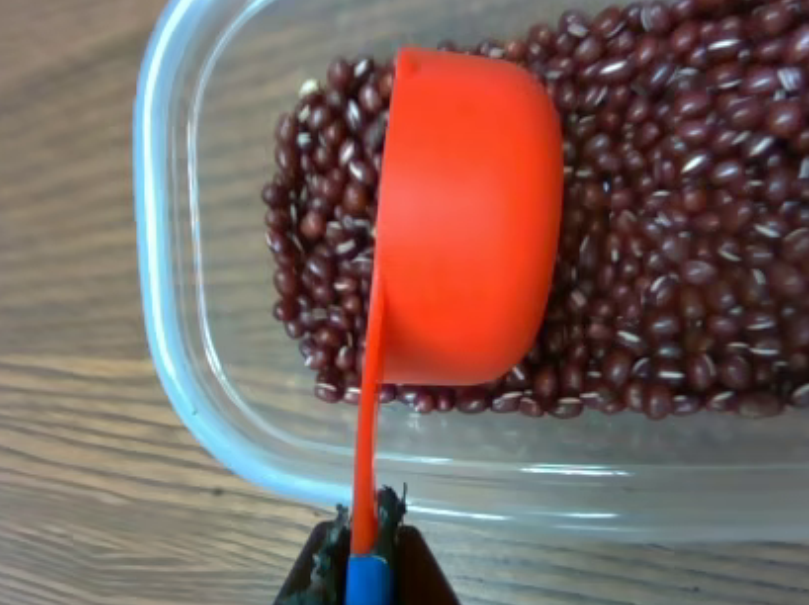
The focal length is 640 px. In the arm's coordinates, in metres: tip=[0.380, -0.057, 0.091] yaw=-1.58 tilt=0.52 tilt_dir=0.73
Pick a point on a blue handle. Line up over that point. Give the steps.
Blue handle: pixel (370, 574)
Going straight down, the gripper lands at: (507, 427)
Gap right in the picture ≈ 0.007 m, ignoring height (the point only appears left of the landing spot because of the viewpoint)
Gap up in the picture ≈ 0.008 m, ignoring height (the point only appears below the landing spot because of the viewpoint)
Picture right, in the arm's axes = (cos(yaw), sin(yaw)) = (cos(-1.58), sin(-1.58)) = (-0.009, -1.000)
Picture up, in the arm's axes = (-sin(yaw), cos(yaw)) = (1.000, -0.009)
Move = gap right × picture right + gap up × picture up = 0.007 × (-0.009, -1.000) + 0.008 × (1.000, -0.009) = (0.008, -0.007) m
New position = tip + move = (0.380, -0.057) + (0.008, -0.007) = (0.388, -0.064) m
Distance to move = √(0.008² + (-0.007)²) = 0.011 m
Already lined up (within 0.02 m)? 0.011 < 0.02, so yes
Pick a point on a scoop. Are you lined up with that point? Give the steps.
Scoop: pixel (471, 163)
Going straight down, the gripper lands at: (507, 427)
Gap right in the picture ≈ 0.009 m, ignoring height (the point only appears left of the landing spot because of the viewpoint)
Gap up in the picture ≈ 0.059 m
Picture right, in the arm's axes = (cos(yaw), sin(yaw)) = (cos(-1.58), sin(-1.58)) = (-0.009, -1.000)
Picture up, in the arm's axes = (-sin(yaw), cos(yaw)) = (1.000, -0.009)
Move = gap right × picture right + gap up × picture up = 0.009 × (-0.009, -1.000) + 0.059 × (1.000, -0.009) = (0.059, -0.010) m
New position = tip + move = (0.380, -0.057) + (0.059, -0.010) = (0.439, -0.067) m
Distance to move = √(0.059² + (-0.010)²) = 0.060 m
Lined up (within 0.02 m)? 0.060 ≥ 0.02, so no
